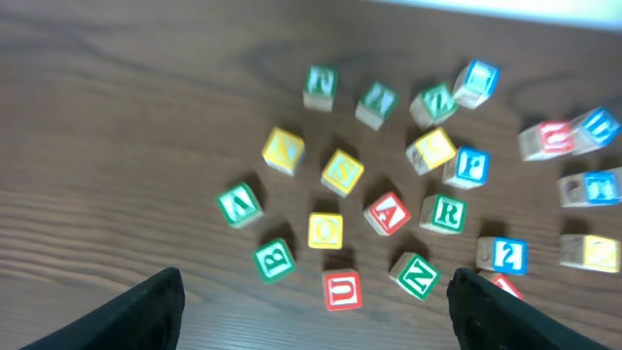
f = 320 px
As the crow flies, the surface at [541, 138] to the surface at [492, 240] is twelve centimetres.
The z-distance from the camera to the surface at [120, 72] is thirty-four centimetres.
The surface at [500, 182] has a depth from the camera of thirty-three centimetres.
Along the camera's viewing axis, the surface at [121, 278] is thirty centimetres out.
